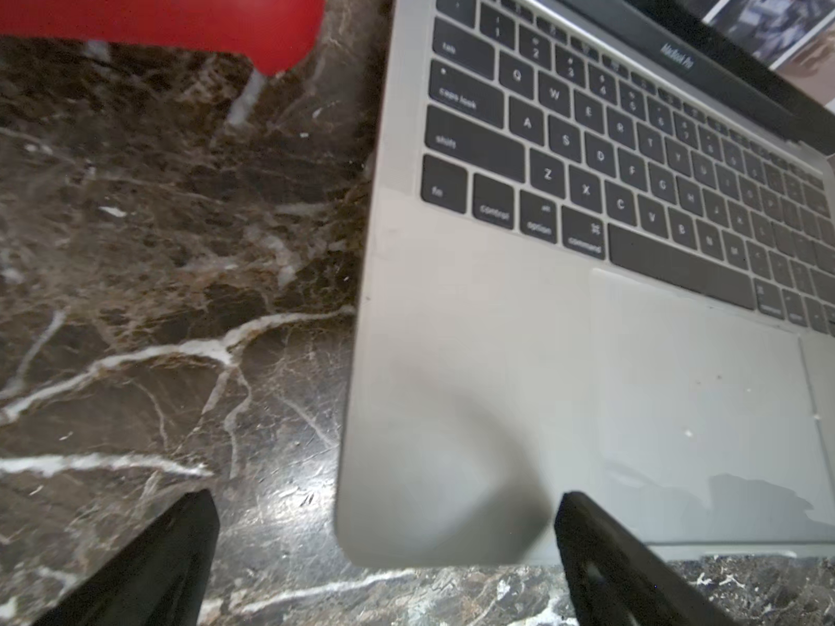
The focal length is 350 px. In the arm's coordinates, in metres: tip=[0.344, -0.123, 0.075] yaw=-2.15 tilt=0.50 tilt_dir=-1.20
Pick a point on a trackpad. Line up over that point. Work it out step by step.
Trackpad: at (710, 433)
Where the gripper would land: (384, 510)
Error right in the image ≈ 0.133 m
Error up in the image ≈ 0.003 m
Image right, in the arm's axes = (cos(yaw), sin(yaw)) = (cos(-2.15), sin(-2.15)) = (-0.547, -0.837)
Image up, in the arm's axes = (-sin(yaw), cos(yaw)) = (0.837, -0.547)
Move = error right × image right + error up × image up = 0.133 × (-0.547, -0.837) + 0.003 × (0.837, -0.547) = (-0.070, -0.113) m
New position = tip + move = (0.344, -0.123) + (-0.070, -0.113) = (0.274, -0.236) m
Length of the move = √((-0.070)² + (-0.113)²) = 0.133 m
Lined up before the move (within 0.02 m)? 0.133 ≥ 0.02, so no
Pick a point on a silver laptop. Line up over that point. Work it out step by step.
Silver laptop: at (619, 335)
Where the gripper would land: (384, 510)
Error right in the image ≈ 0.094 m
Error up in the image ≈ 0.040 m
Image right, in the arm's axes = (cos(yaw), sin(yaw)) = (cos(-2.15), sin(-2.15)) = (-0.547, -0.837)
Image up, in the arm's axes = (-sin(yaw), cos(yaw)) = (0.837, -0.547)
Move = error right × image right + error up × image up = 0.094 × (-0.547, -0.837) + 0.040 × (0.837, -0.547) = (-0.018, -0.101) m
New position = tip + move = (0.344, -0.123) + (-0.018, -0.101) = (0.326, -0.224) m
Length of the move = √((-0.018)² + (-0.101)²) = 0.103 m
Lined up before the move (within 0.02 m)? 0.103 ≥ 0.02, so no
